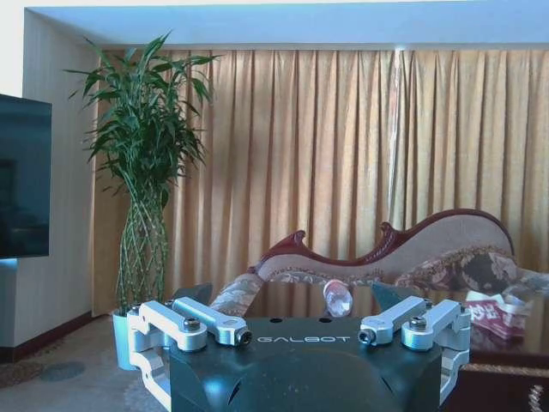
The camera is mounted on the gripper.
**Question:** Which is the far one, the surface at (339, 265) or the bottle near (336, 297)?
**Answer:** surface at (339, 265)

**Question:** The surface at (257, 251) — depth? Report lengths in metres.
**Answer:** 2.86

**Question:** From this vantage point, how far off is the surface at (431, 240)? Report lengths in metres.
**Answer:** 2.16

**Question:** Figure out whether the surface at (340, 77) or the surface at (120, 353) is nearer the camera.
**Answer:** surface at (120, 353)

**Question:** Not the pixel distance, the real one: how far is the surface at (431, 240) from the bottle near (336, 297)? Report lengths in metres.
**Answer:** 1.65

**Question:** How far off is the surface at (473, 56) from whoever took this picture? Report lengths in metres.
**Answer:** 2.73

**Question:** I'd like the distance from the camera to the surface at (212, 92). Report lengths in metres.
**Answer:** 2.86

